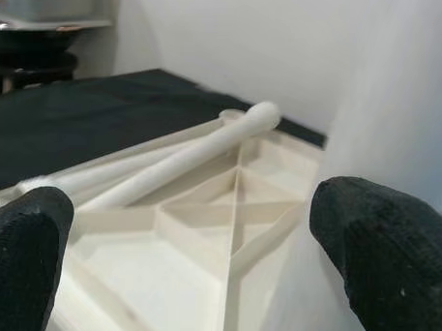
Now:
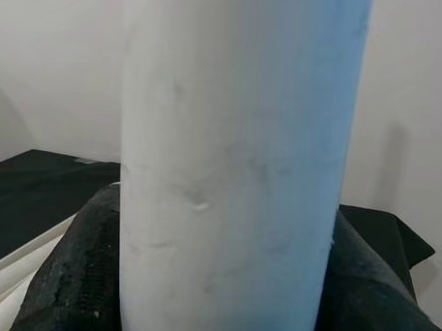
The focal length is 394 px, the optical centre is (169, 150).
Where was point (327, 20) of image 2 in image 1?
out of view
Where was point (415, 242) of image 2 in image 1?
out of view
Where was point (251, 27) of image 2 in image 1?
out of view
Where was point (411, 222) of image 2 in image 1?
out of view
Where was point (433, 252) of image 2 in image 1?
out of view
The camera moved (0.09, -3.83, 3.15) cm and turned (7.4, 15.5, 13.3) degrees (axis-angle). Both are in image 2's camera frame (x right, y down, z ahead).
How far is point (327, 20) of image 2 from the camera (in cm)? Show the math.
Match in image 1: out of view, so can't triangulate
Depth by eye: about 5.3 cm
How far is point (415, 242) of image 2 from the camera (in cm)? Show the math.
Match in image 1: out of view, so can't triangulate
Depth by eye: about 62.8 cm
